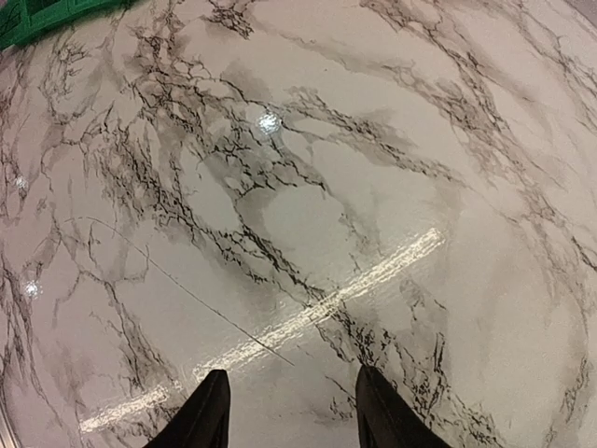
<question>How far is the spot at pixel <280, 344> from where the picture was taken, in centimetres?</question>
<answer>16.6</answer>
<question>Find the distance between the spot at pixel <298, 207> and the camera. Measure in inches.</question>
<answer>7.3</answer>
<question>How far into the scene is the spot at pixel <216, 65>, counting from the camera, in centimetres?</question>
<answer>23.2</answer>
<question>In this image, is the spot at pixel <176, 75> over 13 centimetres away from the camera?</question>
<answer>yes</answer>
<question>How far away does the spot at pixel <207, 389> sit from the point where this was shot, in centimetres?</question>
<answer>7.8</answer>
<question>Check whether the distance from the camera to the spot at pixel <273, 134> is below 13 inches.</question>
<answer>yes</answer>
